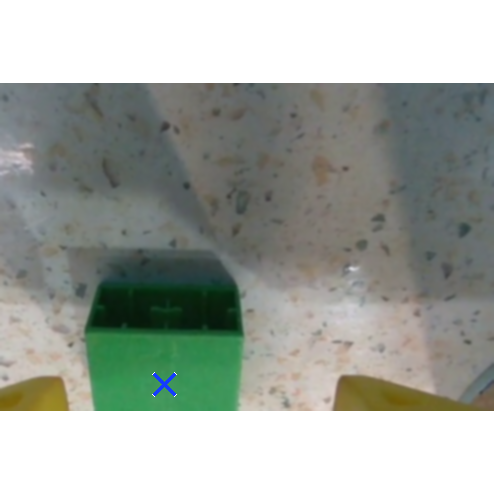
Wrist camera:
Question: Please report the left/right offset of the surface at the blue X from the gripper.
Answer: About 7 mm left.

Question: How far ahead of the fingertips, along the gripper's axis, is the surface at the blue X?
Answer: 8 mm in the pointing direction.

